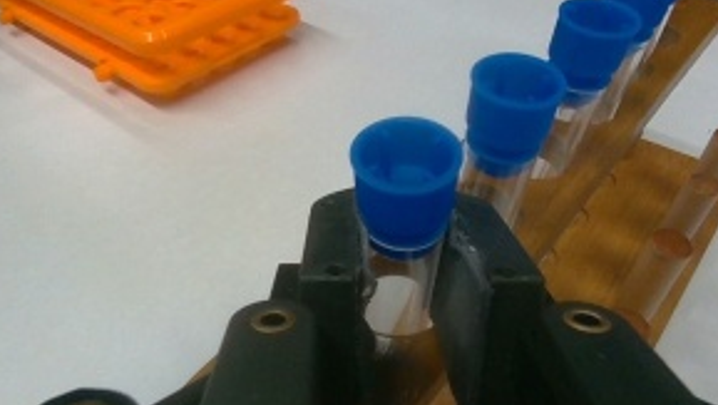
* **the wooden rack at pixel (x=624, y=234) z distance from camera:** 21.8cm
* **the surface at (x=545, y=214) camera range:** 12.8cm
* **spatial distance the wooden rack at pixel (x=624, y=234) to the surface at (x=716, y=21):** 8.5cm
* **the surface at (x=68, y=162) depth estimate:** 28.4cm
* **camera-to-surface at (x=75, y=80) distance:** 34.6cm
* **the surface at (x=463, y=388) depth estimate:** 8.2cm
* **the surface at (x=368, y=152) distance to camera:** 7.7cm
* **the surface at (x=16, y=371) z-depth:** 19.3cm
